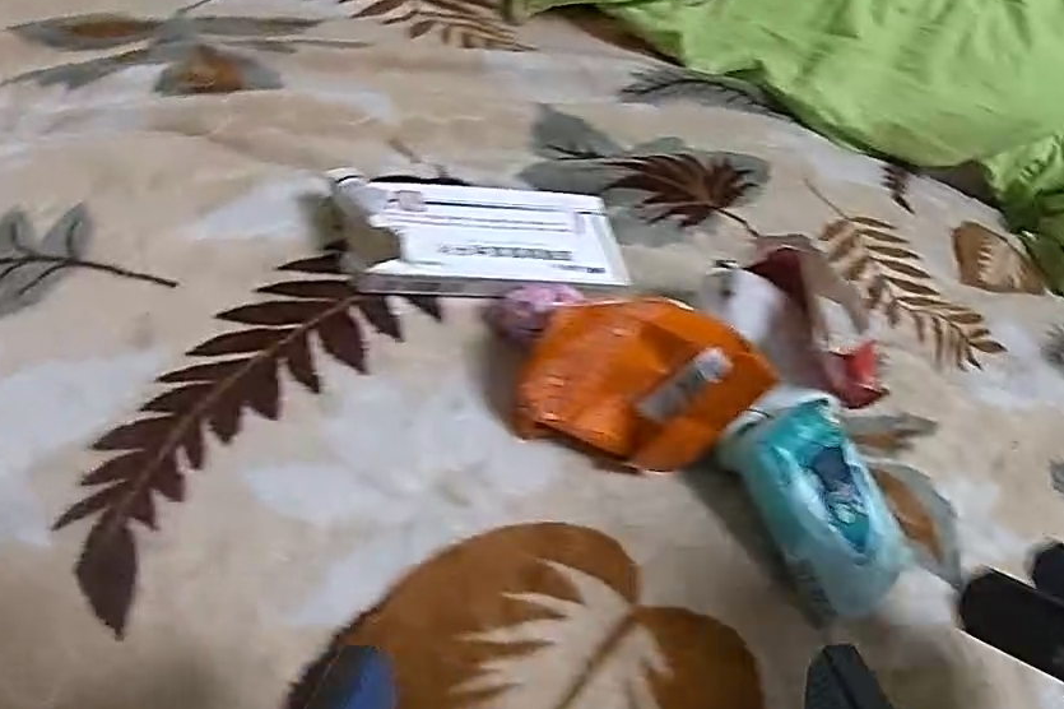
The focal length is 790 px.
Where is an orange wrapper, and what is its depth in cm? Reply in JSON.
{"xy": [635, 383], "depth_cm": 24.9}
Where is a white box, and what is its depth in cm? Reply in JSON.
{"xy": [483, 237], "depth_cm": 28.9}
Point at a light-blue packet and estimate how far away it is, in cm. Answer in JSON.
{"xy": [814, 504], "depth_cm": 26.2}
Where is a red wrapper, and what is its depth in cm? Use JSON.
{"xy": [813, 311], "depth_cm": 28.6}
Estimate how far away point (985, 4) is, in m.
0.560
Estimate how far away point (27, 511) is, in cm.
16.4
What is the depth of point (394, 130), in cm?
32.2
